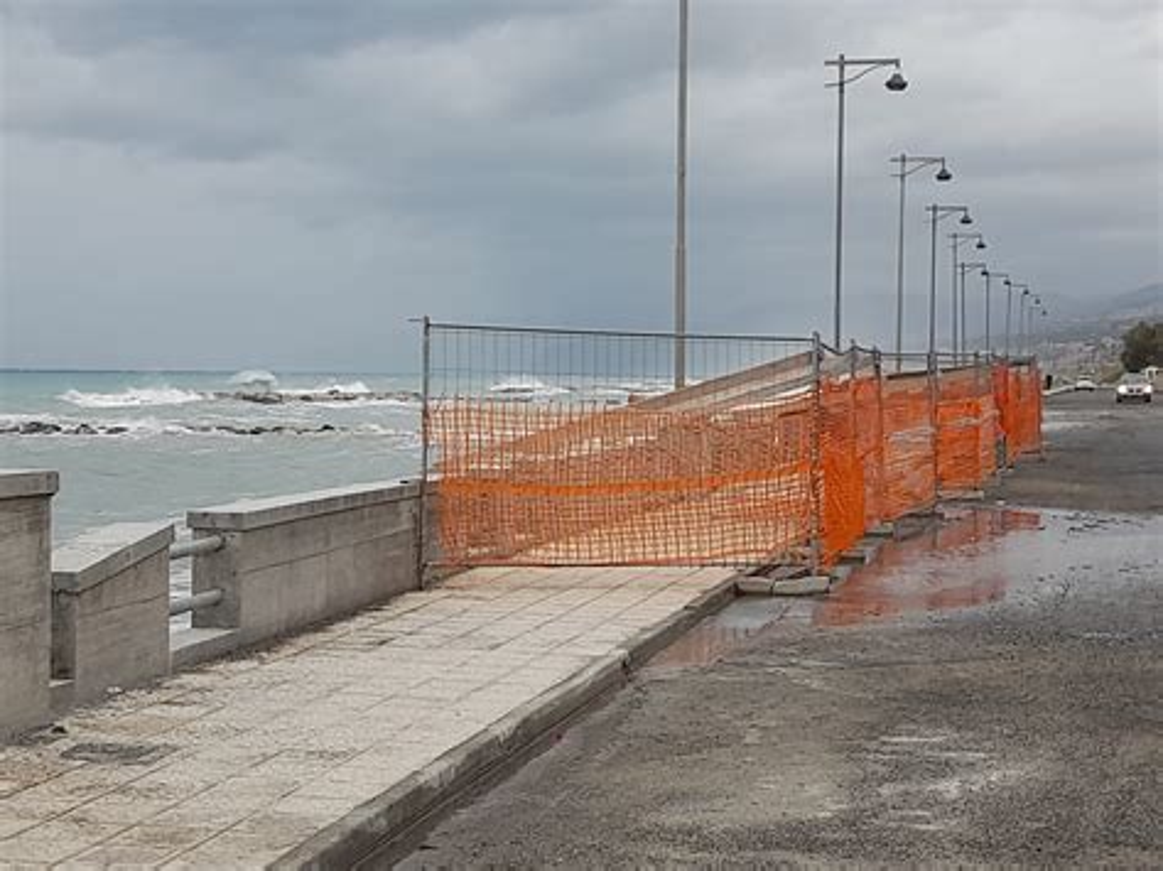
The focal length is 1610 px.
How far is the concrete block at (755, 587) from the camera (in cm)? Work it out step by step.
Edges: (735, 584), (773, 586)
Physical size: about 32.8 cm
Apparent size = sqrt((773 - 735)^2 + (586 - 584)^2) = 38 px
Depth = focal length * physical size / apparent size = 1610 * 32.8 / 38 = 1389.7 cm
